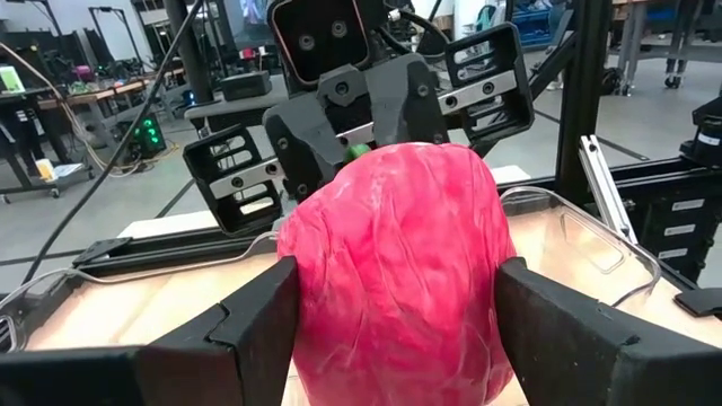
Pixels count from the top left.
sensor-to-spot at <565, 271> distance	41 cm
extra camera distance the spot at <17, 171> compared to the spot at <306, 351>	350 cm
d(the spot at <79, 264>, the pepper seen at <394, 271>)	62 cm
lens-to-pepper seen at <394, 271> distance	9 cm
